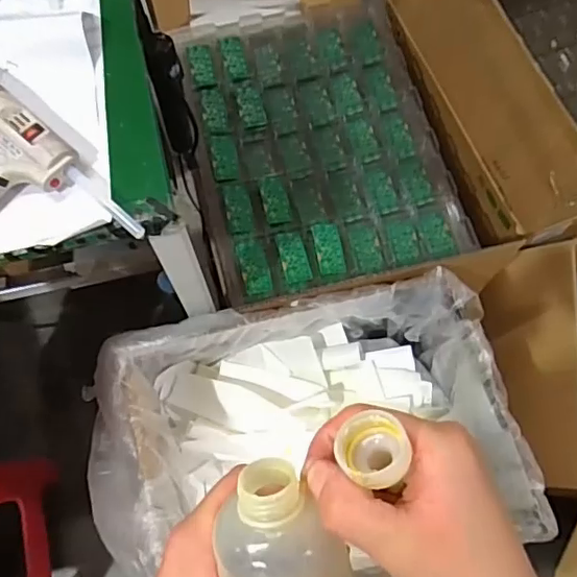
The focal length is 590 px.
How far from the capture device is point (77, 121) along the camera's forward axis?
600 millimetres

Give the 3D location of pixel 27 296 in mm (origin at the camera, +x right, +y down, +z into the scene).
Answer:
(-601, 19, 1340)

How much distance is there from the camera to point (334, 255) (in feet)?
3.483

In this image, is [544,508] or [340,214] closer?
[544,508]

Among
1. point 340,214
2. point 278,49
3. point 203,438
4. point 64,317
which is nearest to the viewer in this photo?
point 203,438

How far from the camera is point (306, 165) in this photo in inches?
44.66

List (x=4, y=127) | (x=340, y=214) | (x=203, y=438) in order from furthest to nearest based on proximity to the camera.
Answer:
(x=340, y=214) → (x=203, y=438) → (x=4, y=127)

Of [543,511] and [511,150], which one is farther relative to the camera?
[511,150]

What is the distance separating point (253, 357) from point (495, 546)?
794 millimetres

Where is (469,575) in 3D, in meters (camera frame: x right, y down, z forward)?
(0.071, 0.114, 0.232)

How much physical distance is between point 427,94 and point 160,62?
80.4 cm

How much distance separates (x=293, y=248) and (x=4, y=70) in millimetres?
572

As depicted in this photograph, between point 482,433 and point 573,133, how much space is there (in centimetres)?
51.4

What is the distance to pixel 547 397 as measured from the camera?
1106 millimetres

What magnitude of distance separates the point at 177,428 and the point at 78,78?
2.000ft

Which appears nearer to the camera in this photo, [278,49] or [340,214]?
[340,214]

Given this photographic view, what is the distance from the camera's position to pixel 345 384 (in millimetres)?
1023

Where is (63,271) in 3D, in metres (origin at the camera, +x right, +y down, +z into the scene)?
(-0.524, -0.039, 1.355)

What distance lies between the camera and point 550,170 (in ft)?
3.451

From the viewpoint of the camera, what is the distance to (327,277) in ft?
3.443

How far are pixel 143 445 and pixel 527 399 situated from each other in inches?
28.97

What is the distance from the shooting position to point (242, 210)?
1.089m

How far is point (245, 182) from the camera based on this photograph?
1.111m
